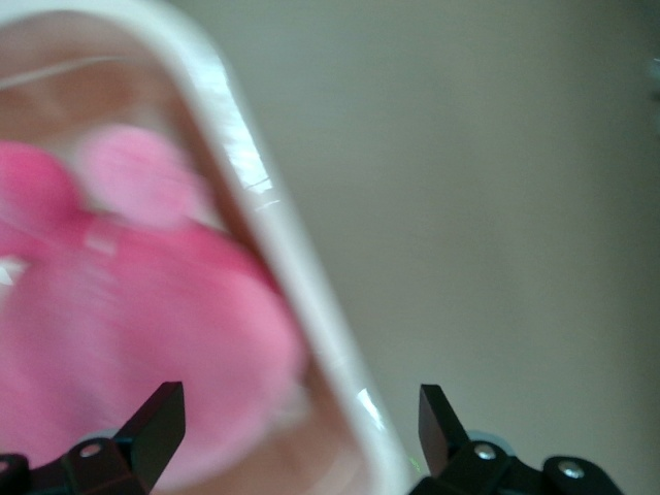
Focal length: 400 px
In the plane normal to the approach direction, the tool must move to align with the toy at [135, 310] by 9.9 cm to the left and 1.8 cm up.
